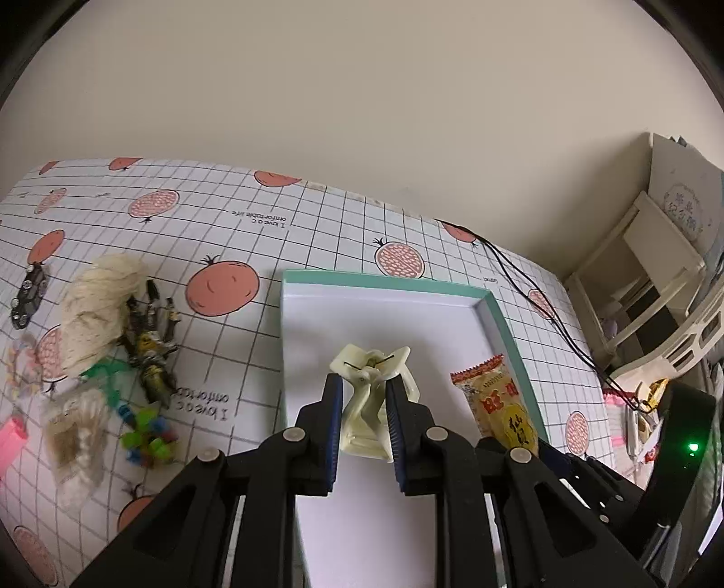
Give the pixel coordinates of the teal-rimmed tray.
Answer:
(398, 277)

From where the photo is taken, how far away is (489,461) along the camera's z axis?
6.8 centimetres

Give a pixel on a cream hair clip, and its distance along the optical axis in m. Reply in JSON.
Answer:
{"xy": [369, 398], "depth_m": 0.123}

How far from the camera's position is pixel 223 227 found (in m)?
0.271

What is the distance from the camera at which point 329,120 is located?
1.114 feet

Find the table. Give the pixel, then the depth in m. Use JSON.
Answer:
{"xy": [317, 226], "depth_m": 0.315}

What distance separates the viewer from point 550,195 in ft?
1.292

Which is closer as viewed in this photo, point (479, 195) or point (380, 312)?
point (380, 312)

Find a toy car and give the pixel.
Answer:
(28, 294)

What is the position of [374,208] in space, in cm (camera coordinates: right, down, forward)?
(2.0, -14.4, 37.3)

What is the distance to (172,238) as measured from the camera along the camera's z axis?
0.241m

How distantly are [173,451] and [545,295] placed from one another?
535mm

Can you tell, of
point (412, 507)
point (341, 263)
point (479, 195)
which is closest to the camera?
point (412, 507)

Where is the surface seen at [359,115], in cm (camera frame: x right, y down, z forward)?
(-0.1, -28.5, 33.3)

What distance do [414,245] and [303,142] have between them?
0.772 ft

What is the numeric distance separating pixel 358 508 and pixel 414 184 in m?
0.444

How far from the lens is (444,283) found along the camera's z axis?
0.279 meters

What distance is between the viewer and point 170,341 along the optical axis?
0.168 meters

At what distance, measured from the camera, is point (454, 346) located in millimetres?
269

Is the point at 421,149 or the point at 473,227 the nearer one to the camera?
the point at 421,149

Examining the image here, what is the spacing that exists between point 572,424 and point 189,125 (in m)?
0.715

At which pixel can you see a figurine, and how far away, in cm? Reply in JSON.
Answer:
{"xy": [152, 353], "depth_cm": 14.8}
